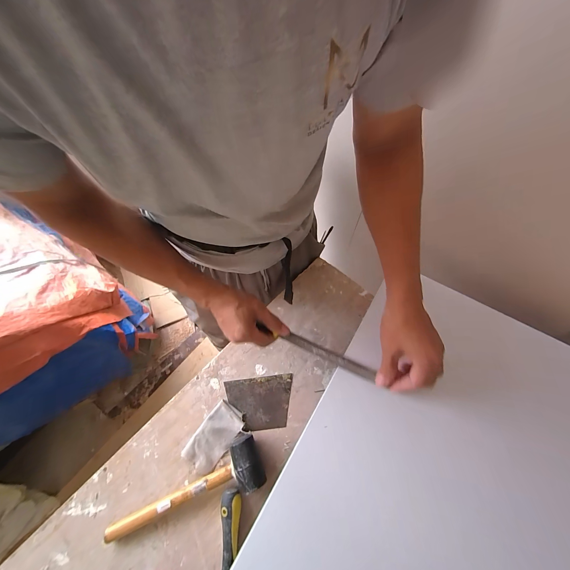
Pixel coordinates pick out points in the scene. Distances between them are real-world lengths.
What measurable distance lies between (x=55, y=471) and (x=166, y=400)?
19.31 inches

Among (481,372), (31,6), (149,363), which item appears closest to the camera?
(31,6)

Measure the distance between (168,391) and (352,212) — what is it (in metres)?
1.23

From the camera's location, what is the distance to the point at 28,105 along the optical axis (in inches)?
6.54

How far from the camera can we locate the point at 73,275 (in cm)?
99.2

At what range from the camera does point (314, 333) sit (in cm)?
56.6

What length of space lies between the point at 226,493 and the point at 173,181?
19.48 inches

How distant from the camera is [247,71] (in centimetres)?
17.9

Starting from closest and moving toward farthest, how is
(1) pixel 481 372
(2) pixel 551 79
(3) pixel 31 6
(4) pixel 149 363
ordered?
(3) pixel 31 6 < (2) pixel 551 79 < (1) pixel 481 372 < (4) pixel 149 363

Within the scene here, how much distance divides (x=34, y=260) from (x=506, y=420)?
4.972 ft

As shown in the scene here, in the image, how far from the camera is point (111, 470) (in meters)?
0.45

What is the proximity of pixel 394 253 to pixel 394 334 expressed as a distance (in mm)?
122

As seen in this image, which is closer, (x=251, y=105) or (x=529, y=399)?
(x=251, y=105)

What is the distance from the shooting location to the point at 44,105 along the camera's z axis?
0.17 metres

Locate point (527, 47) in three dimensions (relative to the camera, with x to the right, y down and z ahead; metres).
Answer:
(0.309, -0.302, 0.306)

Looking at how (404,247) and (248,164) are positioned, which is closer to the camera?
(248,164)

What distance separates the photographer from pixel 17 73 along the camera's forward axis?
0.499 ft

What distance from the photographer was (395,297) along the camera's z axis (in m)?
0.36

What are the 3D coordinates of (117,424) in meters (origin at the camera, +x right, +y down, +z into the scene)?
(-0.801, 0.670, 1.153)

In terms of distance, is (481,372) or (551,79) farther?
(481,372)

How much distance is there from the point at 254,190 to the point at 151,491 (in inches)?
21.59

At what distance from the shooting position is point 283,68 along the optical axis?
181 mm

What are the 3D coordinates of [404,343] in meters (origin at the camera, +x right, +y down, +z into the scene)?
(0.171, 0.084, 0.345)
